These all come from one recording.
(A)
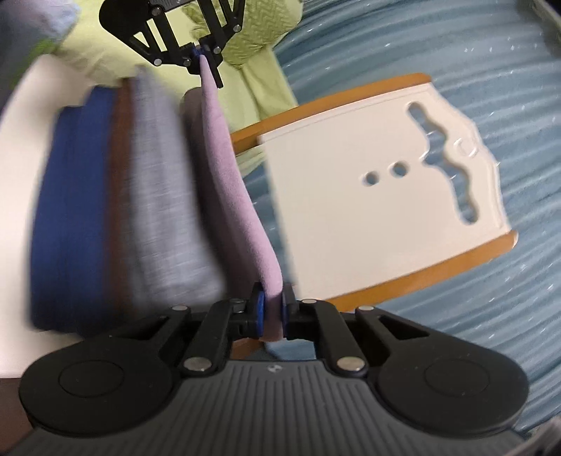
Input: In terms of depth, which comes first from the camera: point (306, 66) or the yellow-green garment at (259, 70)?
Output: the yellow-green garment at (259, 70)
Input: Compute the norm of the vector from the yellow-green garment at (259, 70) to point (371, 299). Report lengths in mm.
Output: 1088 millimetres
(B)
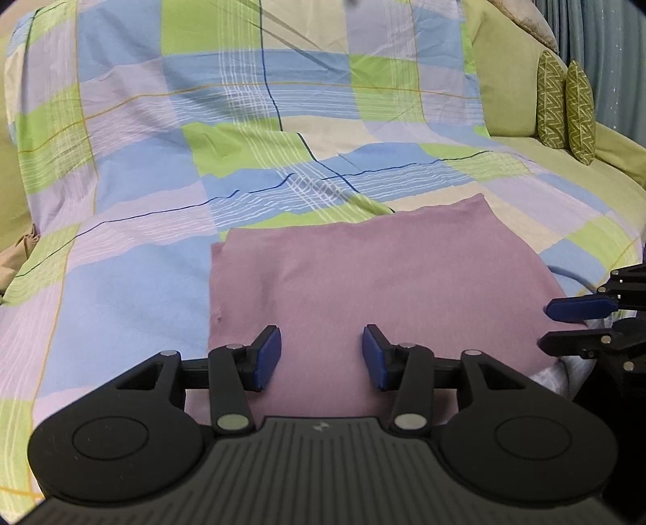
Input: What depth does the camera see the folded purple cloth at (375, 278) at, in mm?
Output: 196 millimetres
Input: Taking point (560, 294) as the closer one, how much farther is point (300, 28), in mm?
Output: 229 millimetres
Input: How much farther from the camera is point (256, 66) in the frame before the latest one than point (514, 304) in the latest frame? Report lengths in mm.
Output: 841 millimetres
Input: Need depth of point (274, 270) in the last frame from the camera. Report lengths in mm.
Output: 196 millimetres
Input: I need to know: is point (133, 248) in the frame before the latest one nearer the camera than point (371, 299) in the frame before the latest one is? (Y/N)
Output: Y
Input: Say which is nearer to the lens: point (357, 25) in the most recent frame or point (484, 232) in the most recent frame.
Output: point (484, 232) in the most recent frame
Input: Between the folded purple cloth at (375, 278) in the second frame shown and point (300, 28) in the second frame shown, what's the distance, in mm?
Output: 478 millimetres
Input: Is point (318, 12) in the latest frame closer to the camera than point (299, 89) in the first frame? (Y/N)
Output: Y
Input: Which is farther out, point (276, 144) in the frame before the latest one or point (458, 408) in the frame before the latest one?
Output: point (276, 144) in the frame before the latest one
